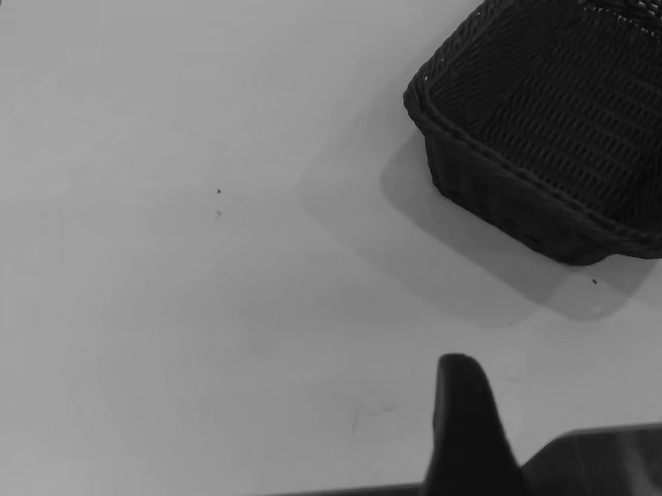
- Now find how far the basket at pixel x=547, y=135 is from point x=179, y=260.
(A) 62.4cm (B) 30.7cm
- (B) 30.7cm
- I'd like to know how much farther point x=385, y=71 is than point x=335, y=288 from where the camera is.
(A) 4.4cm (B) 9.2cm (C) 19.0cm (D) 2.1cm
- (B) 9.2cm
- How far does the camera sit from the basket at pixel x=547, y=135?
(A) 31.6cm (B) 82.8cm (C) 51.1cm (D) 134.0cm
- (C) 51.1cm
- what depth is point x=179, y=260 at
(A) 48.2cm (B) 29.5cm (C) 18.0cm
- (A) 48.2cm
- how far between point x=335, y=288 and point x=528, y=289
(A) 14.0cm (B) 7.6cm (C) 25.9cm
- (A) 14.0cm
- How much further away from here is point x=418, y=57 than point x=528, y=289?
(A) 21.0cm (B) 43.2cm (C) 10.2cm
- (C) 10.2cm
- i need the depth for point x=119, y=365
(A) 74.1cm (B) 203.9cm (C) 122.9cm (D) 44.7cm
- (D) 44.7cm
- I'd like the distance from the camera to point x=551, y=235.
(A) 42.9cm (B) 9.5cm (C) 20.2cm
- (A) 42.9cm
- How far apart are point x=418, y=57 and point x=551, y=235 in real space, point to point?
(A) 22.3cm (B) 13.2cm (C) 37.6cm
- (A) 22.3cm
